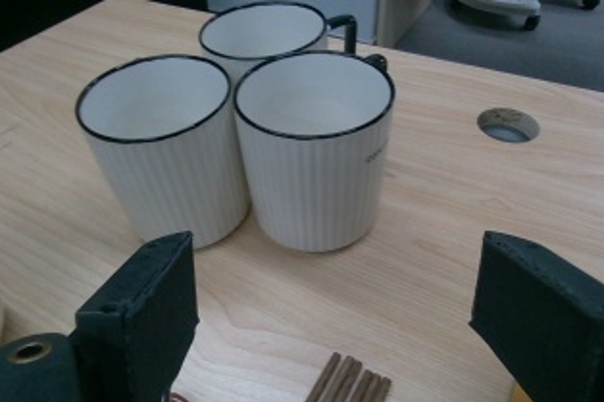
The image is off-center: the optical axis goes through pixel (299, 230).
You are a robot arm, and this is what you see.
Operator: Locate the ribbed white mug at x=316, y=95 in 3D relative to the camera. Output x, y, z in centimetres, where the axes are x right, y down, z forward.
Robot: [1.1, -8.5, 26.2]
